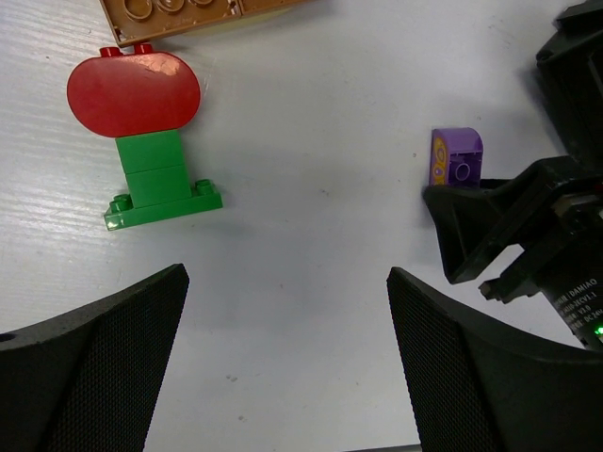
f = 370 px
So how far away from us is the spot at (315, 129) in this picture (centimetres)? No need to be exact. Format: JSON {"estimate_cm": 25}
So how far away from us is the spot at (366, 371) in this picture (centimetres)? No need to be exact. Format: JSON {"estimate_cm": 33}
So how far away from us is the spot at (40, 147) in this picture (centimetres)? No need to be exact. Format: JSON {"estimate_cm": 21}
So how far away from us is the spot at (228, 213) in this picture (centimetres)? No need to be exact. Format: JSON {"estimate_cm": 25}
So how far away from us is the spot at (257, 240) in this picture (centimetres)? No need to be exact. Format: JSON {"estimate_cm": 26}
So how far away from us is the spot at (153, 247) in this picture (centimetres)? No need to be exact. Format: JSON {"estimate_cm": 24}
